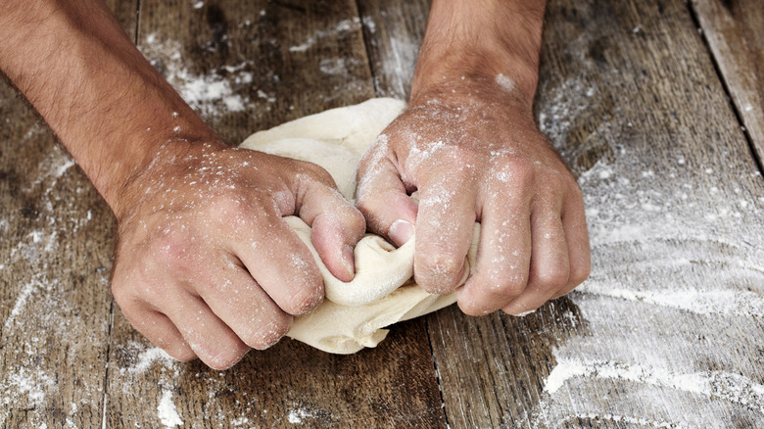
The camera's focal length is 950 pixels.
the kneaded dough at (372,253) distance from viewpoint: 572 mm
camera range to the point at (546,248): 576 mm
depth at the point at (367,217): 598 mm
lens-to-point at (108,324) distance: 646 mm
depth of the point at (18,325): 648 mm
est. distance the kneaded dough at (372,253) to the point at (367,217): 34 mm
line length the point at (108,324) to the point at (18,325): 62 mm
